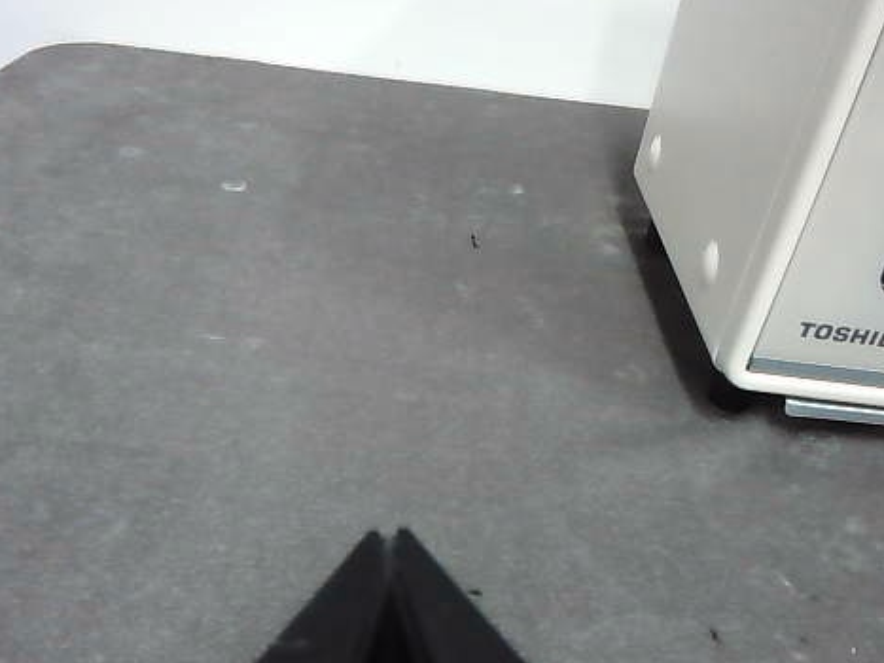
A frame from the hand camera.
State the up/down offset of the cream Toshiba oven from the gripper's pointing line in the tool frame. Answer in a sentence.
It's 25 millimeters up.
How far ahead of the fingertips is the cream Toshiba oven, measured along the gripper's pointing direction? Tell me briefly.
187 millimeters more.
Give the horizontal offset in the image from the fingertips to the cream Toshiba oven. Tell me briefly.
138 millimeters right, more or less.
